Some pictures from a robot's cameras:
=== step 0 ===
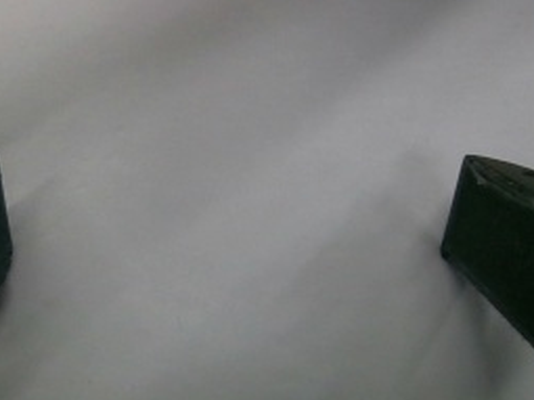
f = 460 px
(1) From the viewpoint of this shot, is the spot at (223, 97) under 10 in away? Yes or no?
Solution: yes
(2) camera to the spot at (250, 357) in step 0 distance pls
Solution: 3.6 in
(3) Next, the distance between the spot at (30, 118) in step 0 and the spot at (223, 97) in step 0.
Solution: 1.9 in
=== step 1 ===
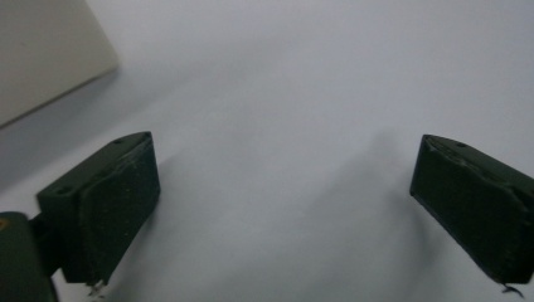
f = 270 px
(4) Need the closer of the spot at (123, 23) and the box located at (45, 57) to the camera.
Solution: the box located at (45, 57)
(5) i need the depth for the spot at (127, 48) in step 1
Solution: 4.9 in
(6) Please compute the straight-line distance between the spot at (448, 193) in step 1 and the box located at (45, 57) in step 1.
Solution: 5.3 in
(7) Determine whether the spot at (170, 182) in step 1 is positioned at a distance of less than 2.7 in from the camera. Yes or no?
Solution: no
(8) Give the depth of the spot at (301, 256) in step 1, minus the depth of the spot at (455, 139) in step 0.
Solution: -1.0 in
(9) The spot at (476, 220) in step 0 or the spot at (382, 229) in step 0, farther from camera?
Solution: the spot at (382, 229) in step 0
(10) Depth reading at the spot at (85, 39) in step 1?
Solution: 3.9 in
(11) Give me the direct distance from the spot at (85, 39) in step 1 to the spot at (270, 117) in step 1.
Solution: 2.9 in
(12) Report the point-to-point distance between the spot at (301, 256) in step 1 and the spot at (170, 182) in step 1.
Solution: 2.1 in
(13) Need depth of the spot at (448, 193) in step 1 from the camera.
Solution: 3.0 in
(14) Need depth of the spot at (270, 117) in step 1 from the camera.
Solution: 4.5 in
